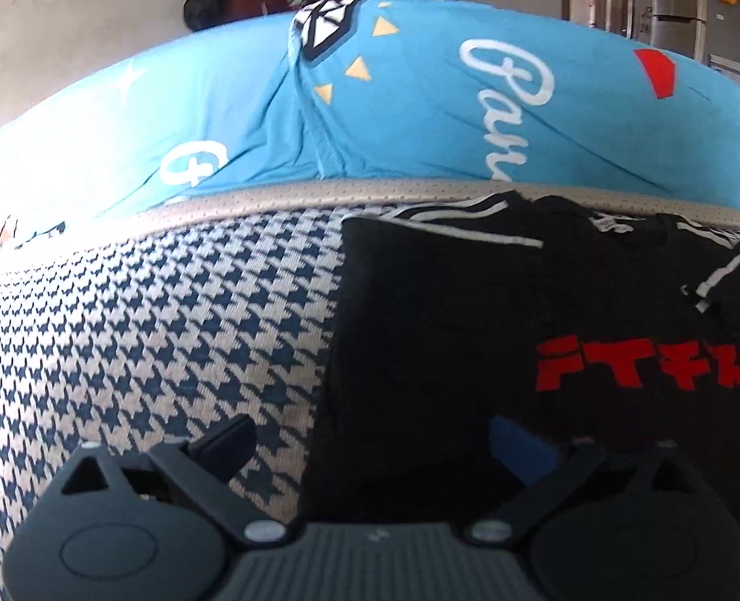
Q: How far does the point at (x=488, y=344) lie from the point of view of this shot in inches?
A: about 6.8 inches
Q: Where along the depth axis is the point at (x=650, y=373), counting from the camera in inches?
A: about 6.1 inches
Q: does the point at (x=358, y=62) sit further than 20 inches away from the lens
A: no
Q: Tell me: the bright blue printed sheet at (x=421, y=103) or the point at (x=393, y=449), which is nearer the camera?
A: the point at (x=393, y=449)
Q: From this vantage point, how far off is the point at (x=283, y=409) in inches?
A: about 6.7 inches
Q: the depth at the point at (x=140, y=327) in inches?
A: about 8.5 inches
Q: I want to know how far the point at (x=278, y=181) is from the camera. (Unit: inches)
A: about 12.5 inches
